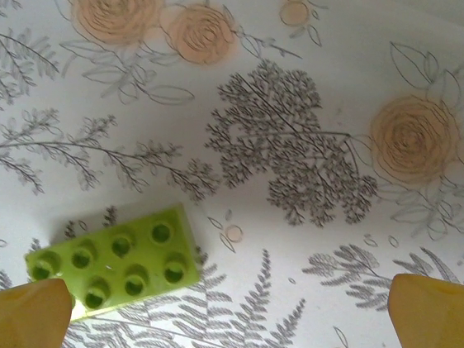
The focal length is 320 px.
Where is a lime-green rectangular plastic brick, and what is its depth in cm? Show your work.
Position in the image: (118, 265)
Edge pixels: (103, 230), (126, 304)
Span in pixels = sqrt((126 - 103)^2 + (304 - 230)^2) = 77 px
True span ≈ 3.0 cm
Distance from the camera = focal length * true span / span in pixels = 320 * 3.0 / 77 = 12.5 cm
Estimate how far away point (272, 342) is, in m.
0.14
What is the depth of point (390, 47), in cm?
14.4
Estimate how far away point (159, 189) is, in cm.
14.5
